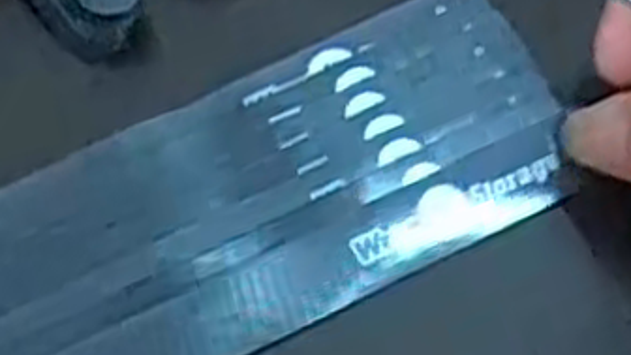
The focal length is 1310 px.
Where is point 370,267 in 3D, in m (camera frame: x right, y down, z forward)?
(0.013, 0.021, 0.310)

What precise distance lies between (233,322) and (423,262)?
48 millimetres

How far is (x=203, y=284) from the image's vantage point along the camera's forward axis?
0.31 metres

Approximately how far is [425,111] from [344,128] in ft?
0.07

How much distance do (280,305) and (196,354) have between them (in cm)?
2.3

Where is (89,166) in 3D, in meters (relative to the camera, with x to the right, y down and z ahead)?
(-0.057, -0.003, 0.330)

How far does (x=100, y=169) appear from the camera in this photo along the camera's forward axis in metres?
0.33

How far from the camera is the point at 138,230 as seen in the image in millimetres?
319

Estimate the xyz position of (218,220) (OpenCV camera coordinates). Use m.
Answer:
(-0.024, 0.011, 0.318)

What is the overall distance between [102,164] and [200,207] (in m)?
0.03

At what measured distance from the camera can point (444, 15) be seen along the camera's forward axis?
0.34 meters

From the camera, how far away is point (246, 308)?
31.0 cm

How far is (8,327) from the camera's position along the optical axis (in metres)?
0.31

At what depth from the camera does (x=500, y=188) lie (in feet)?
1.05

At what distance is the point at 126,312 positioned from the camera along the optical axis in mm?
310

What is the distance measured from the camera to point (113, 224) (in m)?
0.32

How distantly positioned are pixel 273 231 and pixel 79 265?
4.8 cm

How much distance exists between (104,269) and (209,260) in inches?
1.01
